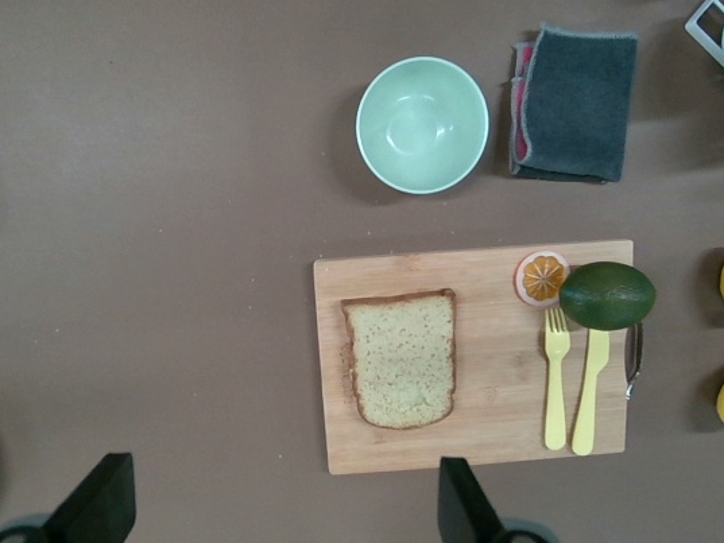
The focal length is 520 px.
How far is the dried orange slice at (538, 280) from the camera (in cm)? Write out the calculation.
Real size ≈ 5.8 cm
Endpoints: (528, 304), (551, 251)
Apparent size = sqrt((551 - 528)^2 + (304 - 251)^2) = 58 px
Depth = focal length * real size / apparent size = 520 * 5.8 / 58 = 52.0 cm
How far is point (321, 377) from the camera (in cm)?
55.5
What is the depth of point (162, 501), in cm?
59.2
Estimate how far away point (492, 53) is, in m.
0.508
